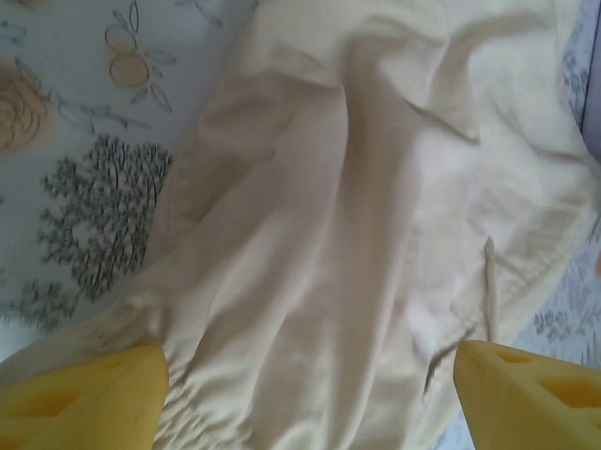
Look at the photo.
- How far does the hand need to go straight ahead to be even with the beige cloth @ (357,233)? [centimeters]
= 6.9
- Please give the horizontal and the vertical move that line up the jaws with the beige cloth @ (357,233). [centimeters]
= 2.1 to the right, 0.1 up
